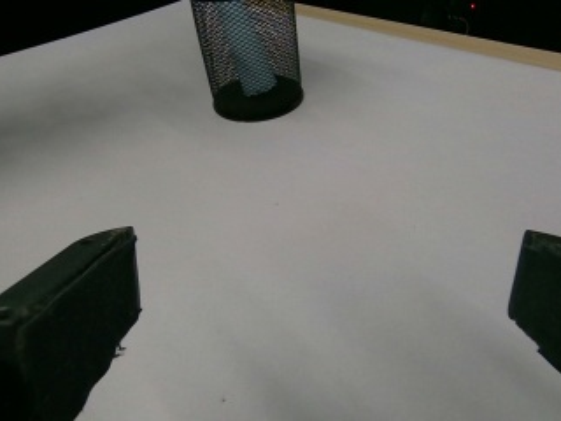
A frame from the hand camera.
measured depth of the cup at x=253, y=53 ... 289 mm
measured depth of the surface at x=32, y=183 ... 296 mm
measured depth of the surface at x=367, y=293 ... 189 mm
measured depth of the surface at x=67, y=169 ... 303 mm
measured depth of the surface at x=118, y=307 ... 79 mm
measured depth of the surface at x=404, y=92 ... 334 mm
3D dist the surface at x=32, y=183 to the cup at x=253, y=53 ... 198 mm
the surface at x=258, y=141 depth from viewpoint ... 301 mm
